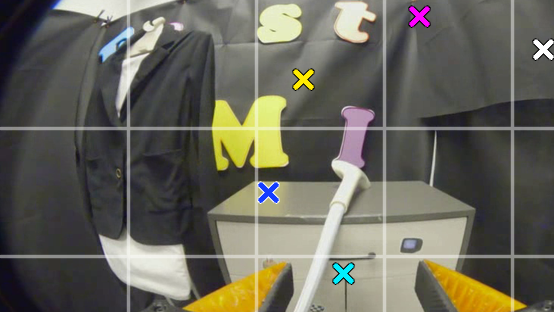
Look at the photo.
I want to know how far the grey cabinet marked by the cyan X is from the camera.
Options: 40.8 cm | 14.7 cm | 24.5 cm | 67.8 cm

40.8 cm

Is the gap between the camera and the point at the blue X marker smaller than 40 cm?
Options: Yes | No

No

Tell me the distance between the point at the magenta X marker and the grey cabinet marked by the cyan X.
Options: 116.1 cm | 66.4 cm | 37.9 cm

116.1 cm

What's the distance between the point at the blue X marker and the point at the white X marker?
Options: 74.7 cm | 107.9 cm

74.7 cm

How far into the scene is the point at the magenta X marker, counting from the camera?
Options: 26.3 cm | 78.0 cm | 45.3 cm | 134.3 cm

78.0 cm

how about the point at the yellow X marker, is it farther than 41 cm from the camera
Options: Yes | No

Yes

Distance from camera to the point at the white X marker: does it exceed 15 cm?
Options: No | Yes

Yes

